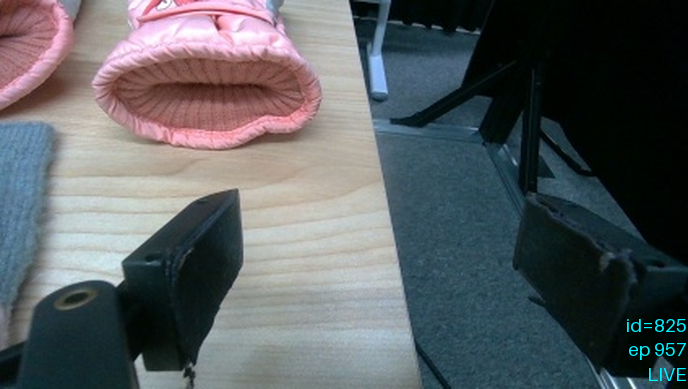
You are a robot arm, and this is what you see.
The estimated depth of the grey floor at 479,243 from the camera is 975 mm.
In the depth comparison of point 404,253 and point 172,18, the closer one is point 172,18.
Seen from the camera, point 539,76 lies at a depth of 1055 mm.
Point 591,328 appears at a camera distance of 70 mm.
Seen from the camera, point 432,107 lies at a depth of 1253 mm.
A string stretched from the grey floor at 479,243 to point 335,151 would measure 887 mm.
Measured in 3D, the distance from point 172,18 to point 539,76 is 1150 mm.
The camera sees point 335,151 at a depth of 191 mm.
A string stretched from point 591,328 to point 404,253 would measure 864 mm.
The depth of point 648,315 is 62 mm.
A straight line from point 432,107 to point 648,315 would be 1265 mm long.
